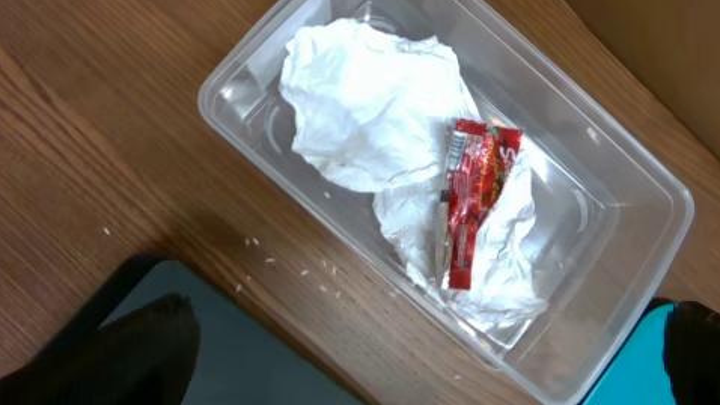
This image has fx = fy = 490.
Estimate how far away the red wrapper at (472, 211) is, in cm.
39.2
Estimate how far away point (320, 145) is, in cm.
39.2
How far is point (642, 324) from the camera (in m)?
0.45
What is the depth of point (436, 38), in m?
0.41
